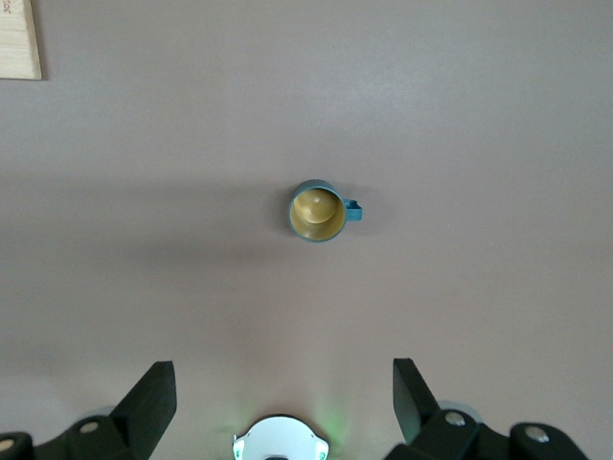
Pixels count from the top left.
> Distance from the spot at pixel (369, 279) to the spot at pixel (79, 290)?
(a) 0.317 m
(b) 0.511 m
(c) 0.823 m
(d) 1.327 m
b
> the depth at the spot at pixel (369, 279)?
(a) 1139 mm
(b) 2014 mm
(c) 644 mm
c
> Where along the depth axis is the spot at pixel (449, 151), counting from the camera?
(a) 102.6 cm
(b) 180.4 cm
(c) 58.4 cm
c
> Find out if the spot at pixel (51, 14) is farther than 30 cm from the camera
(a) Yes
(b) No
a
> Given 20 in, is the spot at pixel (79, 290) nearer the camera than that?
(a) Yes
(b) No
b
